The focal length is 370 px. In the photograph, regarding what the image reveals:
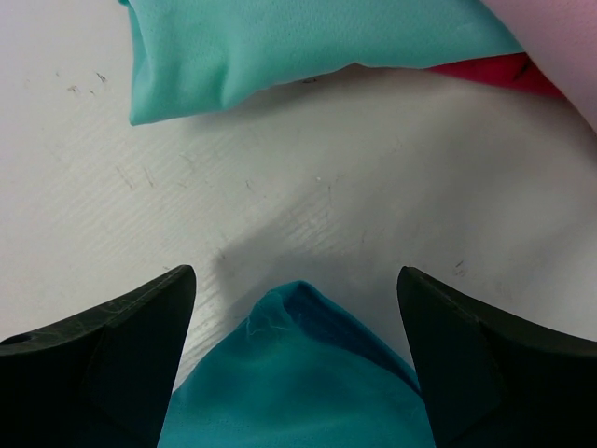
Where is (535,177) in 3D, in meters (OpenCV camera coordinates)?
(0.098, -0.018, 0.148)

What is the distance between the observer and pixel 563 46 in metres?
0.10

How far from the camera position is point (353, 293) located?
0.16 m

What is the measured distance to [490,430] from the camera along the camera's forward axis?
0.248 feet

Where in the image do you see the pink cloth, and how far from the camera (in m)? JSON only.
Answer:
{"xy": [560, 28], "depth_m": 0.092}

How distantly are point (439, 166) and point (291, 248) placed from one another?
7.2 centimetres

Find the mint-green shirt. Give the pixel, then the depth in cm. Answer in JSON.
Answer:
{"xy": [308, 46], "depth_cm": 11.5}

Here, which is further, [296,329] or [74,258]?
[74,258]

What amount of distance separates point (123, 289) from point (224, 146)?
83 mm

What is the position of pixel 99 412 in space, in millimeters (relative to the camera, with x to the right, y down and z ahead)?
(-43, 41, 79)

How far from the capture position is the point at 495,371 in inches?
2.86

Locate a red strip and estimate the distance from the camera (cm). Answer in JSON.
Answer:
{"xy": [504, 70], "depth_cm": 13.3}

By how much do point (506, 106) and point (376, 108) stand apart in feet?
0.17

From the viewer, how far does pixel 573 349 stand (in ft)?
0.21

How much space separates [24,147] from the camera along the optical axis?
0.18m

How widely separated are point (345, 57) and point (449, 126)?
62 mm

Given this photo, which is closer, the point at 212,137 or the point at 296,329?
the point at 296,329

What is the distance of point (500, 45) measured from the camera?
113mm

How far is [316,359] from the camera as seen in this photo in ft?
0.50

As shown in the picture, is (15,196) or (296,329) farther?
(15,196)
